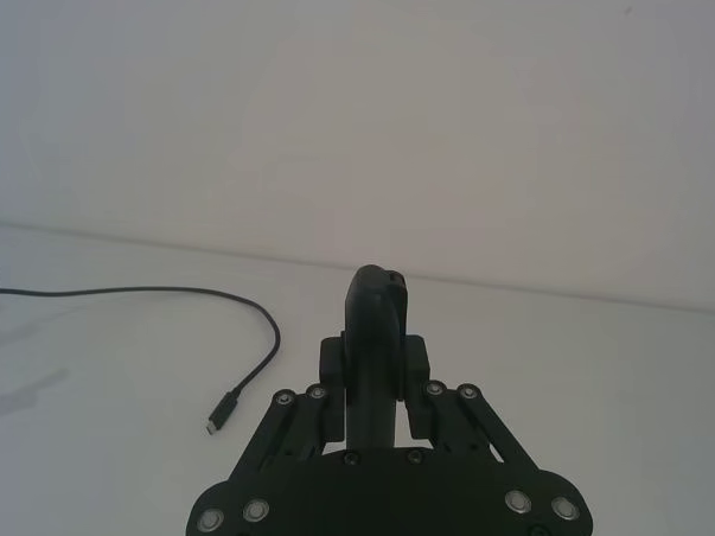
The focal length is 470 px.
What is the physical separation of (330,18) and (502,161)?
23.0 centimetres

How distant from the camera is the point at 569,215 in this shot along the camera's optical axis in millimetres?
508

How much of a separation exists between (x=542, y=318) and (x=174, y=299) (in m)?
0.37

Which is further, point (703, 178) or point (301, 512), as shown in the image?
point (703, 178)

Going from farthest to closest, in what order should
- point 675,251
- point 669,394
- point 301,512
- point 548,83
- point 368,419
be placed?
point 675,251
point 548,83
point 669,394
point 368,419
point 301,512

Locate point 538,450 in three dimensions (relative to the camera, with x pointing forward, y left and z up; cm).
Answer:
(30.2, -11.8, -11.8)

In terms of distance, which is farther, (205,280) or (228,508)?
(205,280)

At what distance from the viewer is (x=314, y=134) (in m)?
0.52

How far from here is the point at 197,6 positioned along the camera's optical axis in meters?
0.48

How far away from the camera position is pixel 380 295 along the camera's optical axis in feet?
0.51

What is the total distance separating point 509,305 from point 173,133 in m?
0.44

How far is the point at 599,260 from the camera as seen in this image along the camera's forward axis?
0.53 meters

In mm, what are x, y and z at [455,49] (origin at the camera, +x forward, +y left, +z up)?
(454, -96, 214)

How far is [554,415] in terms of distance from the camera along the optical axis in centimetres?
33.1

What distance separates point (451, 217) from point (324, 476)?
1.499ft

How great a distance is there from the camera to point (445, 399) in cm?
14.8

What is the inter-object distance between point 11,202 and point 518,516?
791mm

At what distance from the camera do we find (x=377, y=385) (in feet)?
0.52

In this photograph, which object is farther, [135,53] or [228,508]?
[135,53]

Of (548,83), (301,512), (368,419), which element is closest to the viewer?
(301,512)

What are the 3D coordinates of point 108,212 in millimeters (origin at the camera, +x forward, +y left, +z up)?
(637, 344, 76)

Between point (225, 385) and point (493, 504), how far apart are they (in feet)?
0.93

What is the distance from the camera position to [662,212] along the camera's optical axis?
1.601 feet
